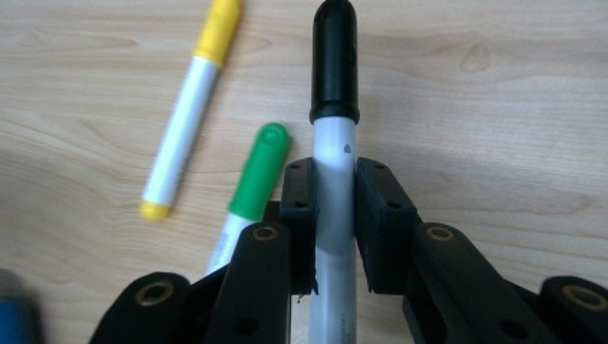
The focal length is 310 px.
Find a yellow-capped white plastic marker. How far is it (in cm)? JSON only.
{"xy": [210, 53], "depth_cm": 16.7}
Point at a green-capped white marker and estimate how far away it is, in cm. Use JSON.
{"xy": [263, 168], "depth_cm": 14.7}
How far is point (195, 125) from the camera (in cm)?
16.7
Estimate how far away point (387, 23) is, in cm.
15.6
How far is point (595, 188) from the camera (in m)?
0.119
